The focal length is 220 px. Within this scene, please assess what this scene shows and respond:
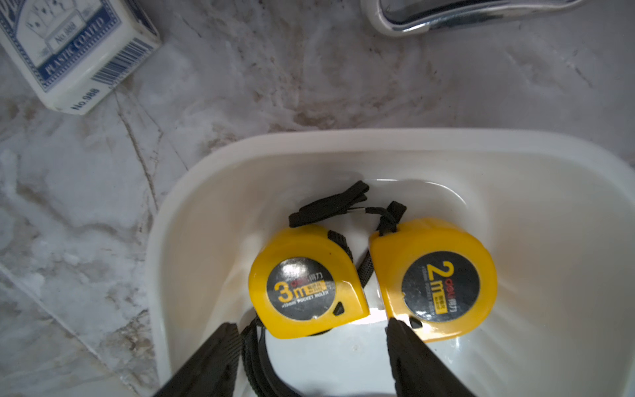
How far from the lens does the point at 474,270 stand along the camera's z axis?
105 mm

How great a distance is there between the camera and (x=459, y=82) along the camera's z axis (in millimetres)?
115

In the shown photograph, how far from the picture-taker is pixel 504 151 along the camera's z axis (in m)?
0.06

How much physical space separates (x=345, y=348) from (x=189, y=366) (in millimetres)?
110

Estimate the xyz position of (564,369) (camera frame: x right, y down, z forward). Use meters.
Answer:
(0.104, 0.063, 0.092)

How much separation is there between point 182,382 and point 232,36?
14.2 centimetres

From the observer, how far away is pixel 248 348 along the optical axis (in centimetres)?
14.3

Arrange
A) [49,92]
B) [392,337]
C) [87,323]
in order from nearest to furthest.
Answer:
[392,337] < [49,92] < [87,323]

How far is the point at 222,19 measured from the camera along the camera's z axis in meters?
0.12

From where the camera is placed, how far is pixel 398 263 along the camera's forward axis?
0.11 meters

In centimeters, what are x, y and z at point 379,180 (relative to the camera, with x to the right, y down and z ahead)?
(3.7, -1.4, 12.7)

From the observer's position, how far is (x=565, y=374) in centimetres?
9.2

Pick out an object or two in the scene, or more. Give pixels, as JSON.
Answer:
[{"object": "box", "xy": [343, 140]}]

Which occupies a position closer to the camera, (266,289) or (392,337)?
(392,337)

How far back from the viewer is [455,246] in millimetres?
104

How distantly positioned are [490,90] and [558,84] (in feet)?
0.11

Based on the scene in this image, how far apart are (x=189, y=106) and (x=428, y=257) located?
0.484ft

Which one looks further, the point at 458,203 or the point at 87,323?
the point at 87,323
